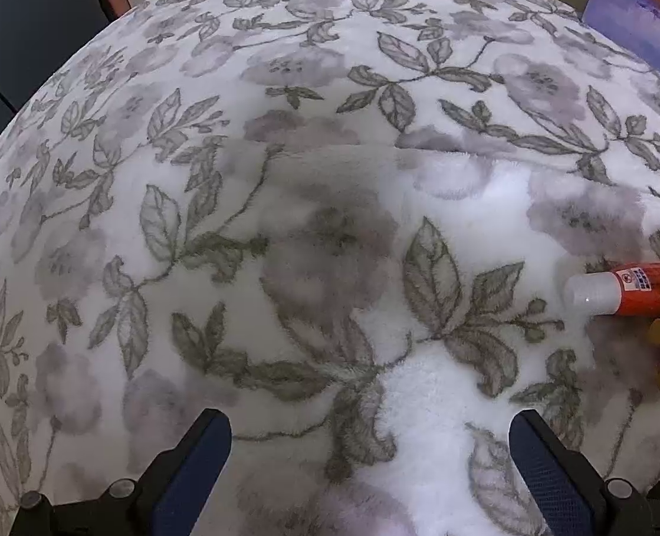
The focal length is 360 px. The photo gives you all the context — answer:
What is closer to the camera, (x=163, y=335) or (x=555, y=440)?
(x=555, y=440)

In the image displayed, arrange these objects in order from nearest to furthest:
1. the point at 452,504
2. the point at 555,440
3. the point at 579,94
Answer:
the point at 555,440 < the point at 452,504 < the point at 579,94

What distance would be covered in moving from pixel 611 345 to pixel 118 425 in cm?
23.8

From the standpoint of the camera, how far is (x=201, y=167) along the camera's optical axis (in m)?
0.191

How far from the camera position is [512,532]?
0.103 m

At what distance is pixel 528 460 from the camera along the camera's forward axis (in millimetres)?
83

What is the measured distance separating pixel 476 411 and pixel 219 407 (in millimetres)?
107

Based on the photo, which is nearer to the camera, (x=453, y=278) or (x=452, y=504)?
(x=452, y=504)

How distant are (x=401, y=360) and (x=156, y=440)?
0.116 metres

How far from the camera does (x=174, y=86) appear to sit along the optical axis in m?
0.234

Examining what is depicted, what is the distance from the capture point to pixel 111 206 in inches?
7.69

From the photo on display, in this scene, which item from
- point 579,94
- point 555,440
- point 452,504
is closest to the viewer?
point 555,440

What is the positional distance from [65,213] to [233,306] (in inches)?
6.42

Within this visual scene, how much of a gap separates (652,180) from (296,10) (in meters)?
0.301

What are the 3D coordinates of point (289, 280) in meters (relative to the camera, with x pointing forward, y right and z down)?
(0.158, -0.018, 0.005)

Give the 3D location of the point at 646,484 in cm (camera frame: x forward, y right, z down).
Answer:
(9.6, 14.6, 9.7)

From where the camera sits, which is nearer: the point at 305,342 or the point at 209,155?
the point at 305,342

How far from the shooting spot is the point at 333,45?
0.226 m

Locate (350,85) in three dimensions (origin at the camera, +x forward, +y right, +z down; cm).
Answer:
(20.4, 1.0, -11.4)

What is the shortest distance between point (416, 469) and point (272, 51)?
10.84 inches

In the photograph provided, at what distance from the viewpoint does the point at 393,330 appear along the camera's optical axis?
0.143 meters

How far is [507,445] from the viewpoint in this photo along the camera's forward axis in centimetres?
11.9

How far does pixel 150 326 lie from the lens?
0.523 feet
